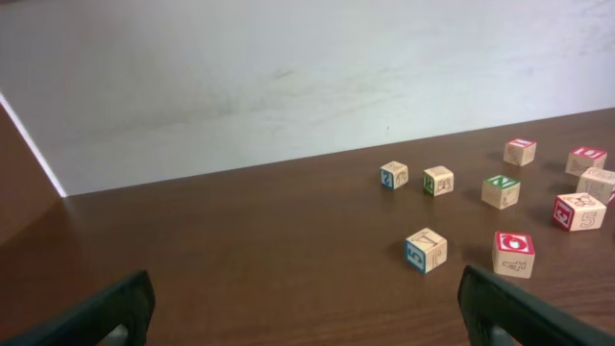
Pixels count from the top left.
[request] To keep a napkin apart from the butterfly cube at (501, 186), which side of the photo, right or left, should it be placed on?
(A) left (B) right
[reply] A
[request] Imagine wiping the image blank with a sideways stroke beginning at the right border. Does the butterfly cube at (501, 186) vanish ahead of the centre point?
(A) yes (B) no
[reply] A
